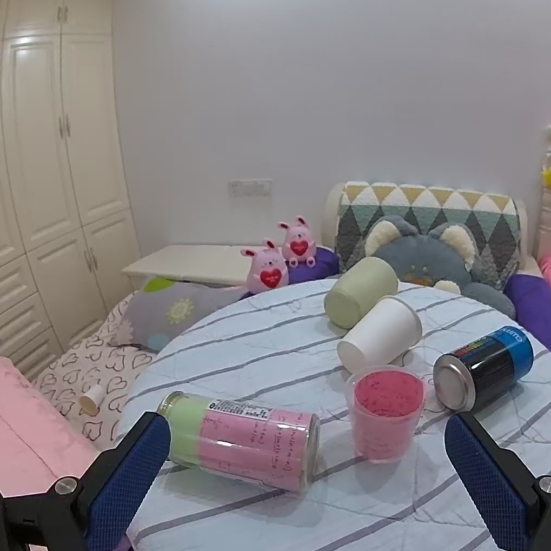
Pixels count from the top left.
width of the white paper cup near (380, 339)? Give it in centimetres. approx. 6.4 centimetres
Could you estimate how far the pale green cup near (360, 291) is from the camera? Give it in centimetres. approx. 45.1 centimetres
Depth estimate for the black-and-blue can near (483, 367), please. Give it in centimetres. approx. 28.8 centimetres
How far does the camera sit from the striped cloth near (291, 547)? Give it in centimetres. approx. 20.6 centimetres
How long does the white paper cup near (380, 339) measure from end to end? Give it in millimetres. approx. 105 millimetres
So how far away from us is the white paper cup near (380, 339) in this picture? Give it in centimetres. approx. 36.2 centimetres
